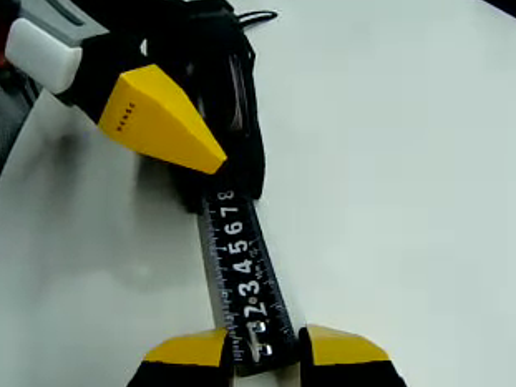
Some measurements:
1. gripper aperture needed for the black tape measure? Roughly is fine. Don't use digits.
one inch
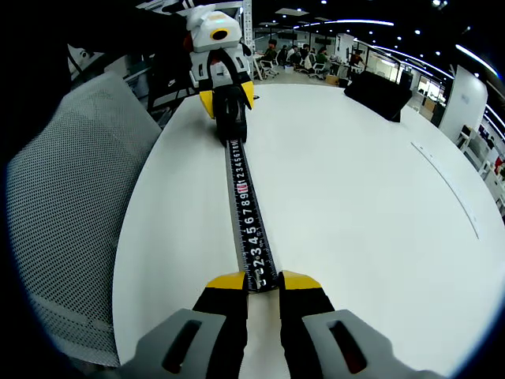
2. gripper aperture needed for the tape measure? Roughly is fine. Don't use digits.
one inch
